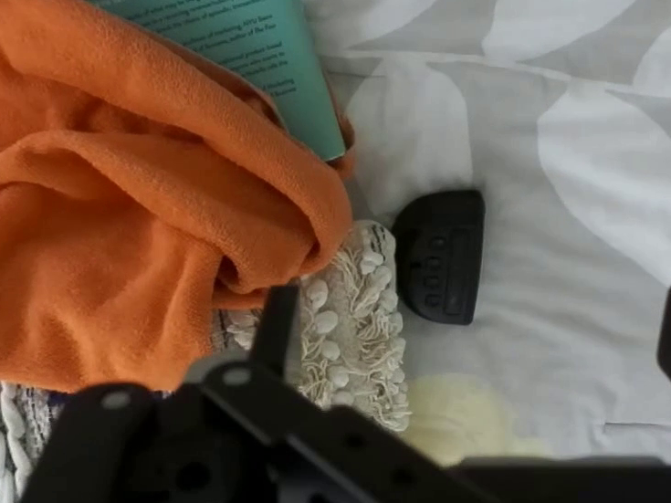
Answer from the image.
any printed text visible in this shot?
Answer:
Yes, on the teal cover
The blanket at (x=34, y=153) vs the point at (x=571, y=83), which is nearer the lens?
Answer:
The blanket at (x=34, y=153) is closer to the camera.
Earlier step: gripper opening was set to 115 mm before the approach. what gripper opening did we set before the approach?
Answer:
115 mm
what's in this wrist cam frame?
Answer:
An orange cloth partly covering a teal book, next to a cream tufted textile and a small black device with buttons, all on grey and white patterned bedding with the dark gripper in the foreground.
